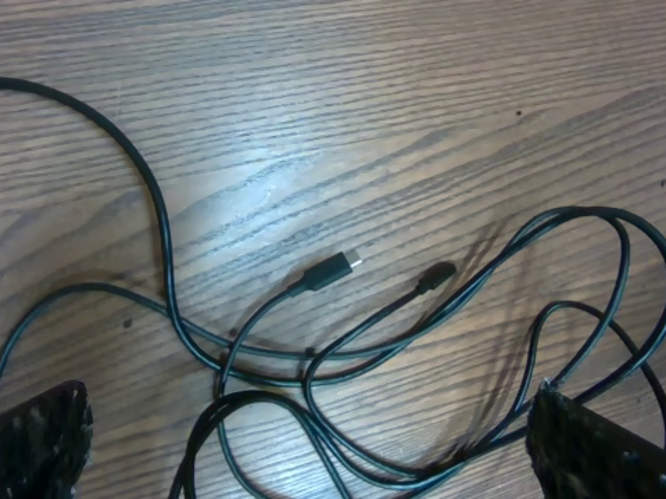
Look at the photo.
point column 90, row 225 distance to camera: 8.8 inches
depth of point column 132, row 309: 9.0 inches
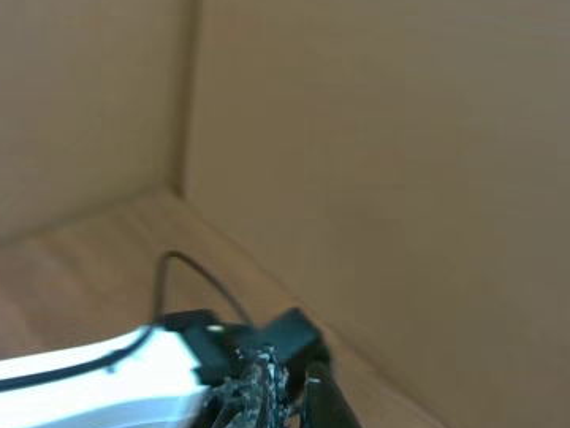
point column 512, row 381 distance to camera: 25.8 inches
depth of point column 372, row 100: 26.3 inches
